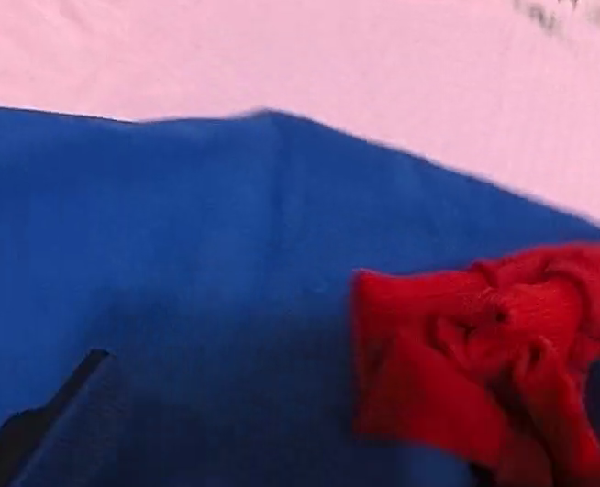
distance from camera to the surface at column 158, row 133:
19 cm.
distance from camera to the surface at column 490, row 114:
29 cm.
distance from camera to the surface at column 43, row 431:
8 cm.
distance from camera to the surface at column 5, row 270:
15 cm.
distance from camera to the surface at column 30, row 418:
8 cm.
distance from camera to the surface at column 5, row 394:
13 cm.
